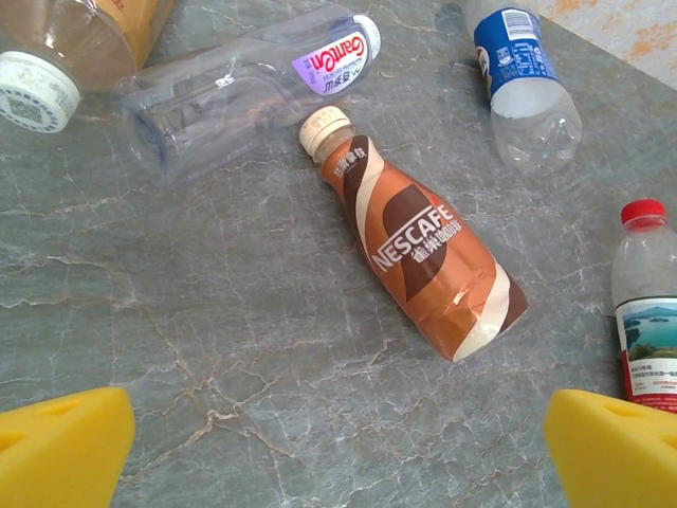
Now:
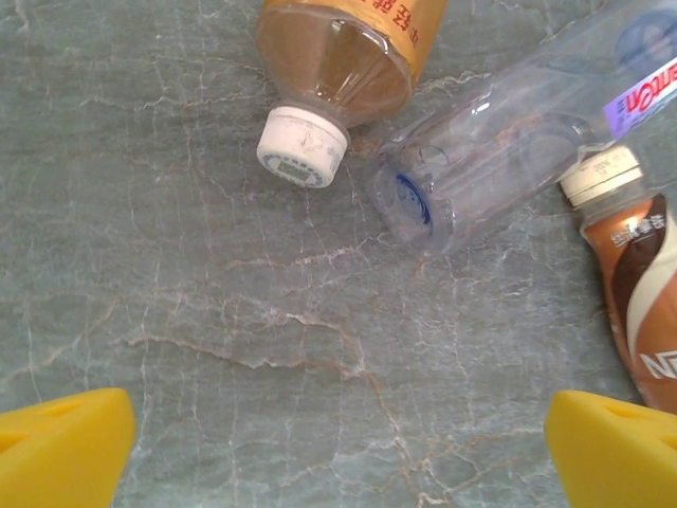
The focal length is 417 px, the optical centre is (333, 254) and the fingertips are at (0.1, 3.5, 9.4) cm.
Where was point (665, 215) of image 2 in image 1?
[367, 149]
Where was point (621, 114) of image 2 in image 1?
[310, 70]
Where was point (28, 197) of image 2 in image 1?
out of view
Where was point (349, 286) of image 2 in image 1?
[114, 229]
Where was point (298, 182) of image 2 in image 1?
[39, 128]
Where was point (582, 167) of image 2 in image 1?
[304, 125]
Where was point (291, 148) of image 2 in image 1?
[10, 80]
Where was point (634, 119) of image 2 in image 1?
[324, 76]
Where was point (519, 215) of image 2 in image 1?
[274, 169]
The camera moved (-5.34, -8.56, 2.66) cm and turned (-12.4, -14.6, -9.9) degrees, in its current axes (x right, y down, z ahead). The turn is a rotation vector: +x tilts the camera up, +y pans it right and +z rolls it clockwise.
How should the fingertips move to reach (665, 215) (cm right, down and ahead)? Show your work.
In image 1: (367, 149)
Lens distortion: small
Without the rotation = (367, 149) rotated by (12.4, 14.6, 9.9) degrees = (516, 54)
Shift in y = 54 − 215 = -161 px
Pixels from centre = 54 − 254 = -200 px
Depth = (focal length × move down − pixels from centre × move ahead) / shift = (417 × (-8.56) − (-200) × 2.66) / (-161) = (-3569.52 − (-532)) / (-161) = -3037.52 / (-161) = 18.9 cm
Right of the camera ≈ 15.3 cm
Down from the camera ≈ -1.8 cm
Offset = (right, down, depth) − fingertips = (15.3, -1.8, 18.9) − (0.1, 3.5, 9.4) = (15.2, -5.3, 9.5) cm
Between the fingers? no
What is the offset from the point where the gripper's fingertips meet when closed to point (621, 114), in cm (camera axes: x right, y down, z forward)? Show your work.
In image 1: (310, 70)
Lens distortion: small
Without the rotation = (310, 70) rotated by (12.4, 14.6, 9.9) degrees = (468, -51)
Shift in y = -51 − 114 = -165 px
Pixels from centre = -51 − 254 = -305 px
Depth = (focal length × move down − pixels from centre × move ahead) / shift = (417 × (-8.56) − (-305) × 2.66) / (-165) = (-3569.52 − (-811.3)) / (-165) = -2758.22 / (-165) = 16.7 cm
Right of the camera ≈ 11.7 cm
Down from the camera ≈ -5.7 cm
Offset = (right, down, depth) − fingertips = (11.7, -5.7, 16.7) − (0.1, 3.5, 9.4) = (11.6, -9.2, 7.3) cm
Between the fingers? no
